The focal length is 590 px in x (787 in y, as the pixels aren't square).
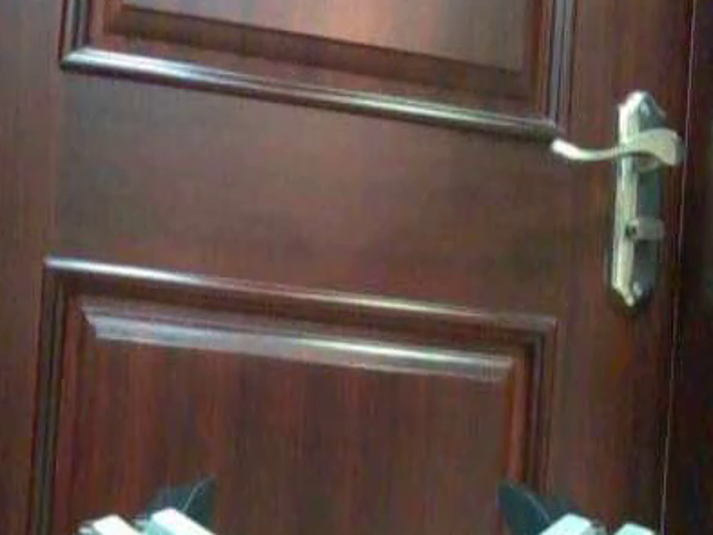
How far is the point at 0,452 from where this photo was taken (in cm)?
46.6

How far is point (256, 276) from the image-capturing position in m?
0.506

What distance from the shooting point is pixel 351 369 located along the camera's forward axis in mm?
517

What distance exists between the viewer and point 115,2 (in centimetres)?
49.5

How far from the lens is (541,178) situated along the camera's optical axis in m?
0.550

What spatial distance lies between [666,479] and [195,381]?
43.7 cm

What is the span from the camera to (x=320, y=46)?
522 millimetres

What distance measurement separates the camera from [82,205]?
48.4 centimetres

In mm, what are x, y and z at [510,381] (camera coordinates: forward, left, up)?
(541, -139, -78)

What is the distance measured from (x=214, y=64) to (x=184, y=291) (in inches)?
5.85

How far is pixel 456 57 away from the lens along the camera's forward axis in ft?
1.777

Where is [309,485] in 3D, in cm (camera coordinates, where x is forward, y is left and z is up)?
(50.8, 4.2, -14.2)

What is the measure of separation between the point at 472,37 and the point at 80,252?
371 mm

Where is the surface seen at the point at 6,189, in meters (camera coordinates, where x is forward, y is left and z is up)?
(0.474, 0.290, 0.049)

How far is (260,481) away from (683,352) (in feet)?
1.287

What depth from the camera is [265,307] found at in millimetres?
506

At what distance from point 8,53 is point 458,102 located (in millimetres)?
385

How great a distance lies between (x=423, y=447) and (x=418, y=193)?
17.0 centimetres
